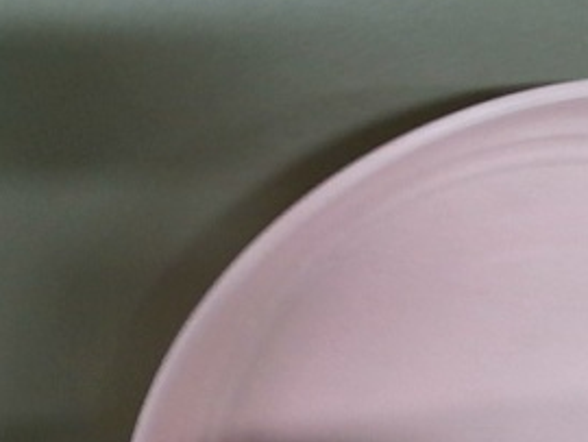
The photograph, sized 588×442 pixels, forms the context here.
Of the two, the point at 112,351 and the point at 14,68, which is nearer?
the point at 14,68

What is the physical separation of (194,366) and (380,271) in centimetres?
4.6

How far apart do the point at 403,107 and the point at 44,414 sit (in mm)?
106

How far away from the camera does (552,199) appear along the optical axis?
0.189 metres

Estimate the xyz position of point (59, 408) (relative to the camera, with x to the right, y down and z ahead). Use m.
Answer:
(-0.055, 0.044, 0.190)

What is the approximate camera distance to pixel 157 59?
173mm

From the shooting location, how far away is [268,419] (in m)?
0.193

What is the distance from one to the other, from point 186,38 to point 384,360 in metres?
0.084

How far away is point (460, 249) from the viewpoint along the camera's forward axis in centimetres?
19.0

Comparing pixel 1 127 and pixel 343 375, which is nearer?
pixel 1 127

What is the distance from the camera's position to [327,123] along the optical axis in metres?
0.183

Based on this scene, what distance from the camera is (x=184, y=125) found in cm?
17.8

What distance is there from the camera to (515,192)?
186mm

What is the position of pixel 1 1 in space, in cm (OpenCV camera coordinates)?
(-5.8, -4.4, 16.4)

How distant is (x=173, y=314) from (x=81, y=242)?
26 millimetres

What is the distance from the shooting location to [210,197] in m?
0.183

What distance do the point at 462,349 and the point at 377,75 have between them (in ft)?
0.213

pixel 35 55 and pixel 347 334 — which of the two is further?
pixel 347 334

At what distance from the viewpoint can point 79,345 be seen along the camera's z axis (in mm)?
187

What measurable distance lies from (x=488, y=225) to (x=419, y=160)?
30 millimetres

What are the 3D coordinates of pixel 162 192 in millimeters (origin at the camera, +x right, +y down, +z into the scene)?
(-29, -6, 181)
